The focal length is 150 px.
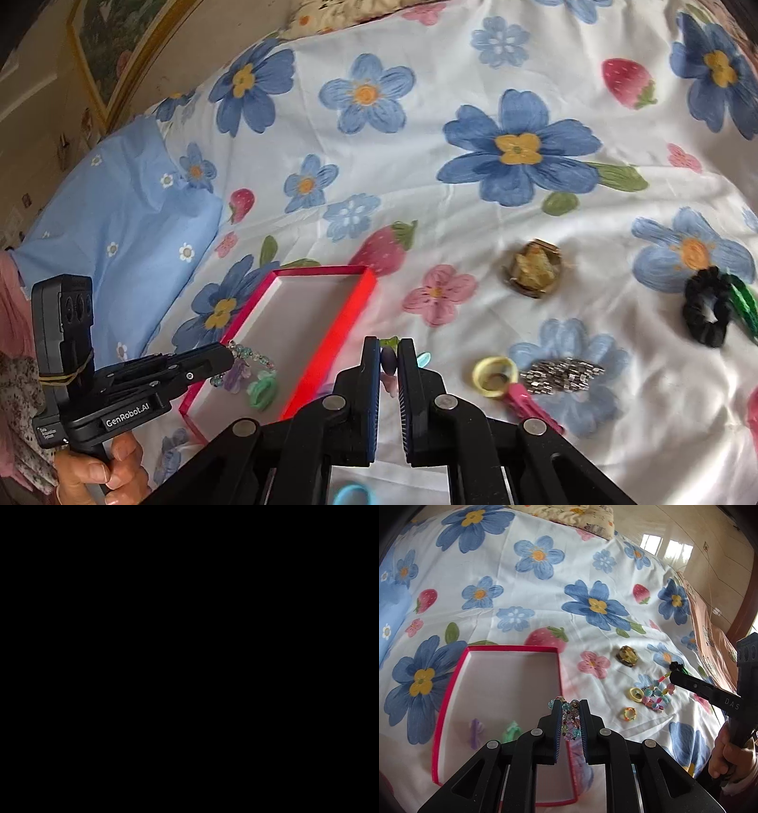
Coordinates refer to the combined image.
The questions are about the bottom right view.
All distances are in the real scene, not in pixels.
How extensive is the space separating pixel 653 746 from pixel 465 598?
0.55 meters

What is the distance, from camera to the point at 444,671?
235mm

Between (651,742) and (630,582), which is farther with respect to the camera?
(630,582)

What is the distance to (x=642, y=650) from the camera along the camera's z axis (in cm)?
42.9

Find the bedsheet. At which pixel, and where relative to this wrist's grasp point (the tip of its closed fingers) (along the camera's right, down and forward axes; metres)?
(526, 618), offset (-0.129, -0.177, 0.274)

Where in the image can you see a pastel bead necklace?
(659, 692)

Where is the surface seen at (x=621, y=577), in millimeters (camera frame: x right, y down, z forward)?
(223, -394, 536)

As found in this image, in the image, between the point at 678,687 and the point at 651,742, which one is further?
the point at 678,687

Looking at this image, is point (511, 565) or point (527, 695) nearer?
point (527, 695)

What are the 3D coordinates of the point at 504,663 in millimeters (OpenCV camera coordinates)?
(-137, -8, 292)

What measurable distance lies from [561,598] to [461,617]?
1.111 feet

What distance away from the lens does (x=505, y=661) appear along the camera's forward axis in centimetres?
29.7

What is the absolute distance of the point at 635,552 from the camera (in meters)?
0.49

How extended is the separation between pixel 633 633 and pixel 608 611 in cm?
13.0

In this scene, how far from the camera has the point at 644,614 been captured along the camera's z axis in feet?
2.05

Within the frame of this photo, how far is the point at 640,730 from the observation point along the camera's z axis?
0.26 m

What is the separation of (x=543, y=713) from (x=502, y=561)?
46.4 centimetres

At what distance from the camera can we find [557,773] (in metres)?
0.18

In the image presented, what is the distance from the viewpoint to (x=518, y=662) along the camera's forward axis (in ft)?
0.99

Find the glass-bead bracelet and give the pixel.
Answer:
(569, 718)

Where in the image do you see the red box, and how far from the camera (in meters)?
(450, 689), 0.202 meters
